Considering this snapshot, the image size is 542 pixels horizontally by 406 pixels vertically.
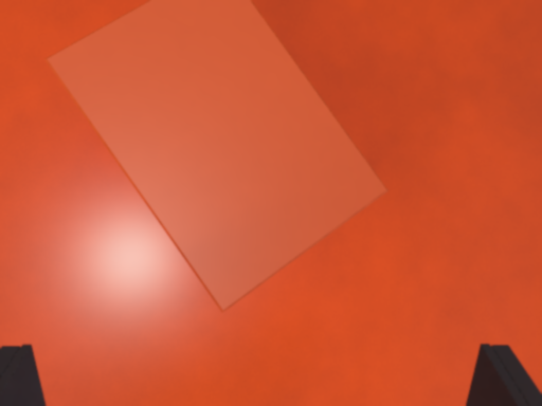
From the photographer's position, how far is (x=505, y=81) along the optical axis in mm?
274

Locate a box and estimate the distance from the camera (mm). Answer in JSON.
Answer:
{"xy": [218, 136], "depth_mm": 173}

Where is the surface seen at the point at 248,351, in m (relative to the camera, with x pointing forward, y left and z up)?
(0.233, 0.011, -0.070)

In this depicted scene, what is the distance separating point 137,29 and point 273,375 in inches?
6.39

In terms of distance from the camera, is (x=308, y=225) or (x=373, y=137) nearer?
(x=308, y=225)

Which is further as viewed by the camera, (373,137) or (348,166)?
(373,137)

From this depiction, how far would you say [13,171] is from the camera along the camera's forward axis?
229mm

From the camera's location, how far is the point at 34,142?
232 mm

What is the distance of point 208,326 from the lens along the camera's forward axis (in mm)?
232

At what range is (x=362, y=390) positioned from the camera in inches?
9.37

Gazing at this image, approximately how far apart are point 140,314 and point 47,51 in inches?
5.31

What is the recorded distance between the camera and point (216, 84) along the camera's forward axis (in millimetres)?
175

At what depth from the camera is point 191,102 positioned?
17.3cm

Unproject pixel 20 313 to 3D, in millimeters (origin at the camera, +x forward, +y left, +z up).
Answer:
(221, 112, -50)

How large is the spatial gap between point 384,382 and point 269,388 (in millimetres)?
57

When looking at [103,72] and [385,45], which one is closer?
[103,72]

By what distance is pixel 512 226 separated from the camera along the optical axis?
262 millimetres
